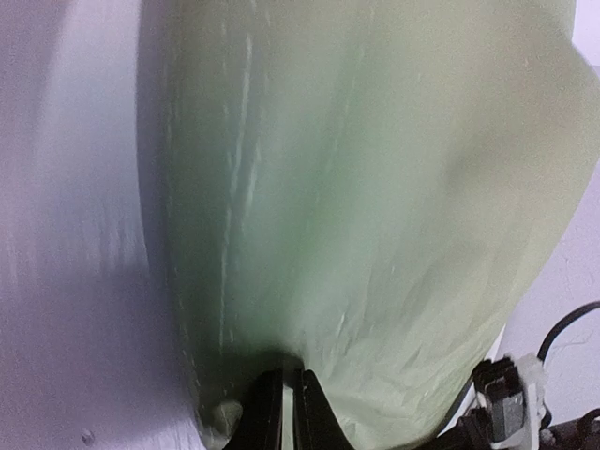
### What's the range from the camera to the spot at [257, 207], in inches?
3.4 in

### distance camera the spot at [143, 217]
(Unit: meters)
0.066 m

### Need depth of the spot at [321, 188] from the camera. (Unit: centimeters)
10.1 cm

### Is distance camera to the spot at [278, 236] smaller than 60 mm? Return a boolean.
false

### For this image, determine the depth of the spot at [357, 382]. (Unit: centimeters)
14.1 cm

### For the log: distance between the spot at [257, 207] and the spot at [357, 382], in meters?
0.108 m

